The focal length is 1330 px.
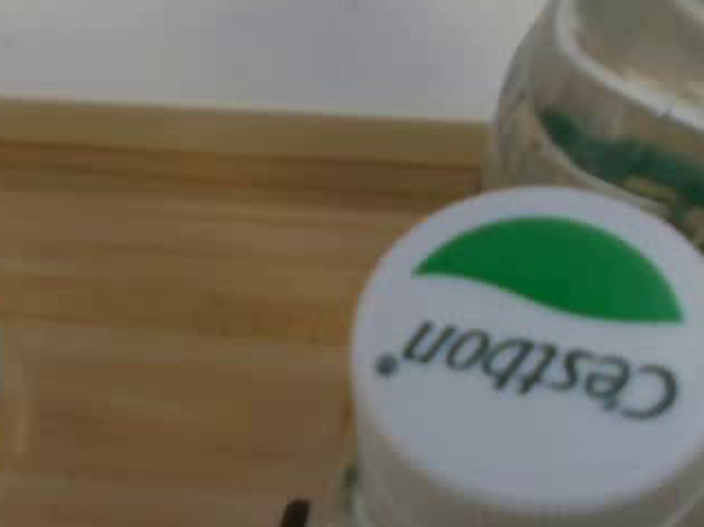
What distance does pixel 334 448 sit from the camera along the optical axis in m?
0.316

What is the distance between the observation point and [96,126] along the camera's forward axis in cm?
35.1

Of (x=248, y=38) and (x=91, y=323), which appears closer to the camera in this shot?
(x=91, y=323)

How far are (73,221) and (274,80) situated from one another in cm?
6.7

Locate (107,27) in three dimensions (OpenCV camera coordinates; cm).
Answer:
(-6.8, -6.6, 37.0)

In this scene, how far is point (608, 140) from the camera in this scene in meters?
0.217

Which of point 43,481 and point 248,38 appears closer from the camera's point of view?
point 43,481

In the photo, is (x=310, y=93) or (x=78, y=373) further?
(x=310, y=93)

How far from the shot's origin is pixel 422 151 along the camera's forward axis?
0.347 meters

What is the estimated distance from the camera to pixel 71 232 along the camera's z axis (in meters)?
0.341

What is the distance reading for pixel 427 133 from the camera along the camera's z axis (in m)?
0.347

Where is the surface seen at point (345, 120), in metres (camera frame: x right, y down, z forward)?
(-0.002, -0.037, 0.347)

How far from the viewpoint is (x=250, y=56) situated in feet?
1.197

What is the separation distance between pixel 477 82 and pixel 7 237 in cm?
13.0

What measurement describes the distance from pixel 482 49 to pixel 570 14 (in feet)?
0.483

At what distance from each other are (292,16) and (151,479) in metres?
0.136

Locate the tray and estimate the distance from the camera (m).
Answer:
(166, 353), 0.327 m

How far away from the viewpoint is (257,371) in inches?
12.78
